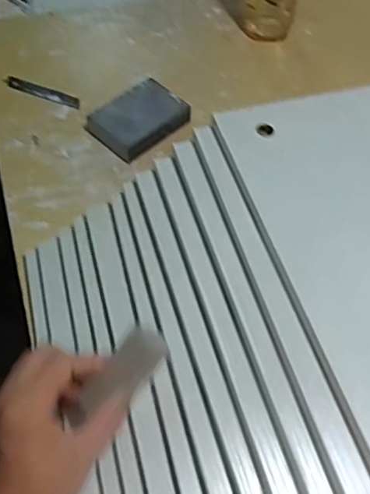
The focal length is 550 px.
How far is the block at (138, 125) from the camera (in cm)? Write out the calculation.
Edge pixels: (102, 144), (173, 93)
Actual size ≈ 9.7 cm
Apparent size = √((173 - 102)² + (144 - 93)²) = 87 px
Distance = focal length · actual size / apparent size = 550 · 9.7 / 87 = 61.3 cm
